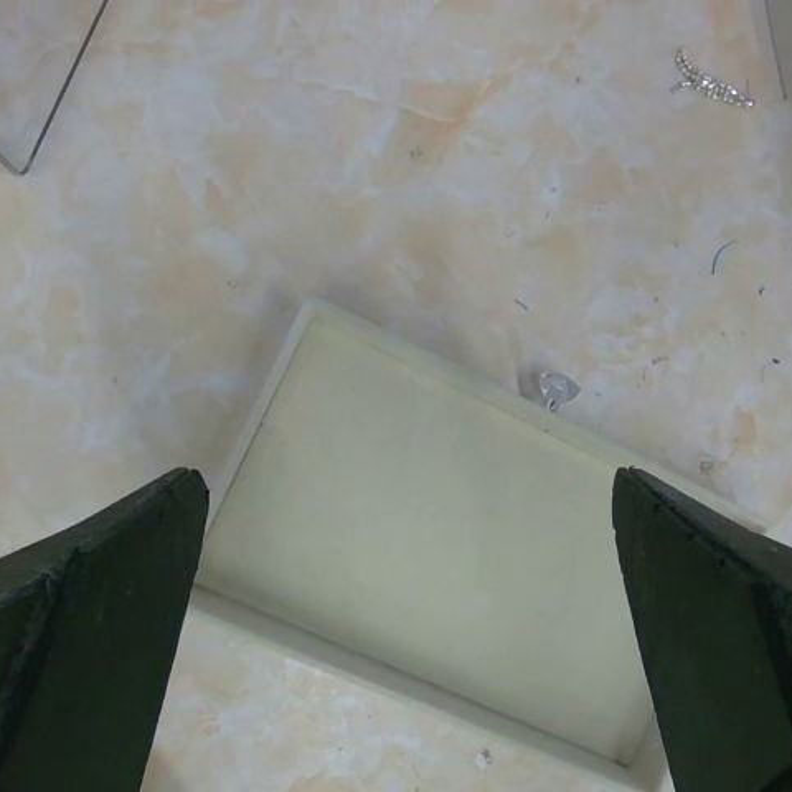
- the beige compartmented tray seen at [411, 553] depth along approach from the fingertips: 6.8 centimeters
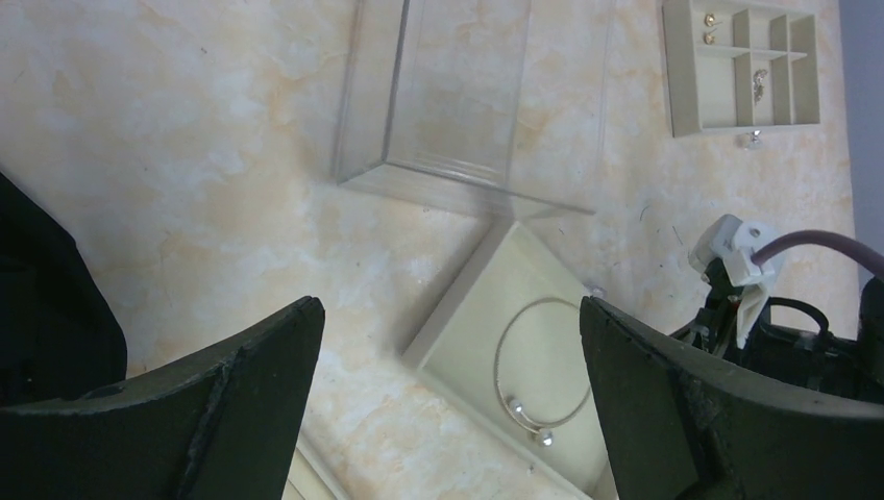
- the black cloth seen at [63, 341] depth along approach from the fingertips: 2.3 centimeters
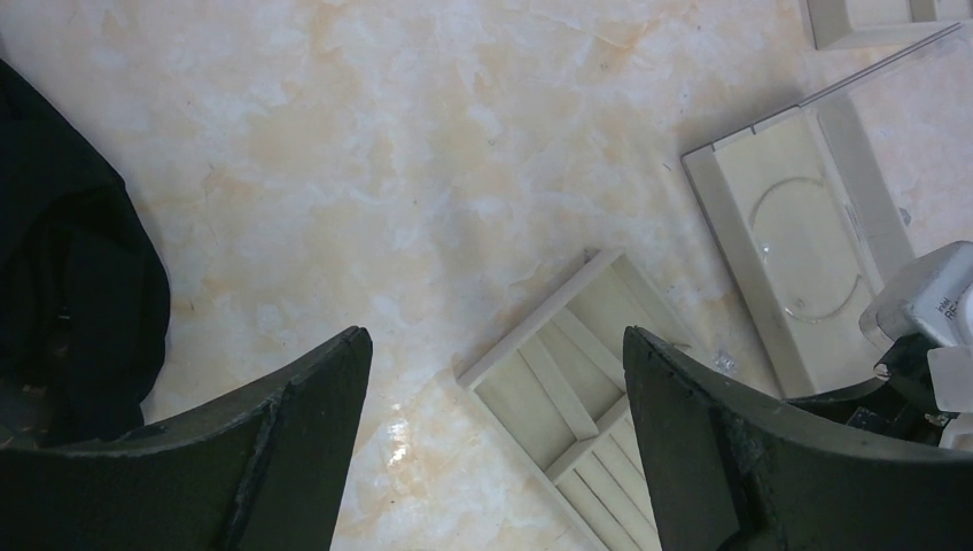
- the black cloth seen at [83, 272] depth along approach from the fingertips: 6.4 centimeters
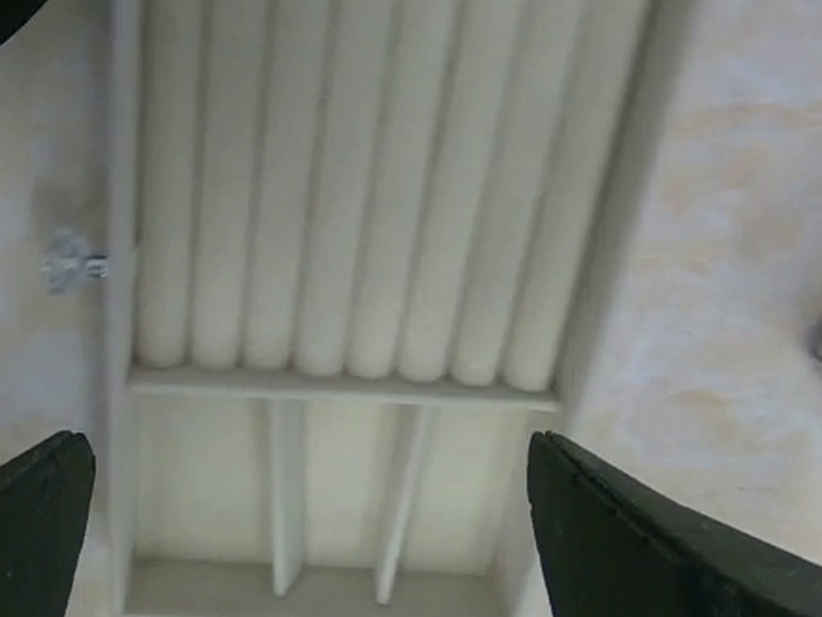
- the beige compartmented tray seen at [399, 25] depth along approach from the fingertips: 11.2 centimeters
